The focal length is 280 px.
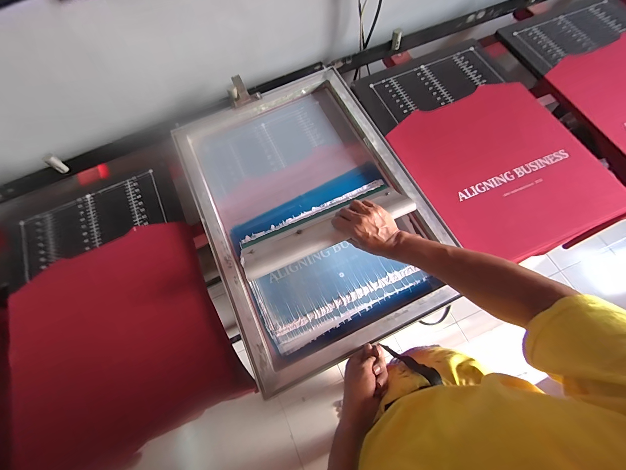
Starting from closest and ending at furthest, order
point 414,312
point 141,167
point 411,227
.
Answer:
point 414,312
point 411,227
point 141,167

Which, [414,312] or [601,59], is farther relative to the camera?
[601,59]

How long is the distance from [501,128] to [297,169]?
1.628 ft

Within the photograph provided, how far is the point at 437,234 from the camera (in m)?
0.569

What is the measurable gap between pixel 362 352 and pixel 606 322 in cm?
32.1

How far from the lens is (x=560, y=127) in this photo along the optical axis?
25.04 inches

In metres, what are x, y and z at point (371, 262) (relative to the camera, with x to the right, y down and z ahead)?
(0.123, 0.058, 0.581)

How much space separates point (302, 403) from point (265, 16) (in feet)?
4.540

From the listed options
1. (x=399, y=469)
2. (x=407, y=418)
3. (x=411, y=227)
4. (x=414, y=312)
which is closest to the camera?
(x=399, y=469)

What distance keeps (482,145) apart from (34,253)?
1.082 metres

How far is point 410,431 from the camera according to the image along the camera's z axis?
323mm

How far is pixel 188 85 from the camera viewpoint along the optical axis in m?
0.731

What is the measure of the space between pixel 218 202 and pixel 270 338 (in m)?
0.337

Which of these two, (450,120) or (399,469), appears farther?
(450,120)

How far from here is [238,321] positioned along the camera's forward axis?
531 mm

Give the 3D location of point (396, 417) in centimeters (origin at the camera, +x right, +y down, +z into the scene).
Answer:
(10.8, 23.7, 35.8)

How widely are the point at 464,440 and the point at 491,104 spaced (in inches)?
28.35

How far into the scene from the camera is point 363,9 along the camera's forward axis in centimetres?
71.7

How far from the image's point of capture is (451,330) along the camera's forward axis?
4.204 feet

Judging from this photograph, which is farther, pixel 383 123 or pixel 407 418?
pixel 383 123

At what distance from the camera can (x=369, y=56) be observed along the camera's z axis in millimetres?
807

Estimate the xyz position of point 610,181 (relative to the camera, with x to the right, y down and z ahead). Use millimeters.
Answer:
(642, -115, 596)

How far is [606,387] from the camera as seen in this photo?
0.782ft
